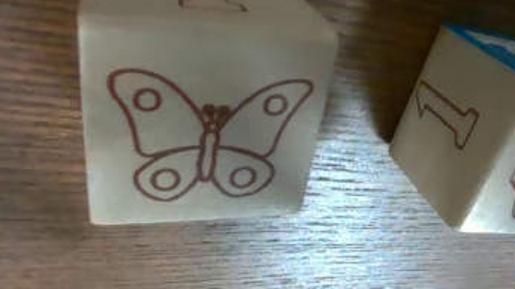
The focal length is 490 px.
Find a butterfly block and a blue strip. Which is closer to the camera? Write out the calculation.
Butterfly block: at (210, 47), depth ~ 5.7 cm
Blue strip: at (499, 53), depth ~ 8.8 cm
Compare the depths: 5.7 < 8.8
Closer: butterfly block
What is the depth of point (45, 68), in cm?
8.2
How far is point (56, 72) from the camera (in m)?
0.083
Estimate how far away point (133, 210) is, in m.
0.066
